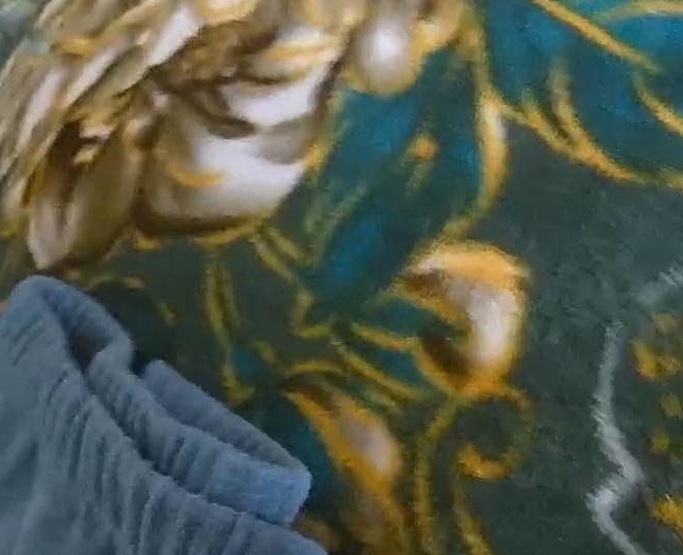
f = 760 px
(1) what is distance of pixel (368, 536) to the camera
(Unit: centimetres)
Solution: Roughly 15.3 centimeters.
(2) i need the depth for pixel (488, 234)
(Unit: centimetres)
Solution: Roughly 16.4 centimeters.
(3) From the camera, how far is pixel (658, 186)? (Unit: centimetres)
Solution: Roughly 14.7 centimeters.
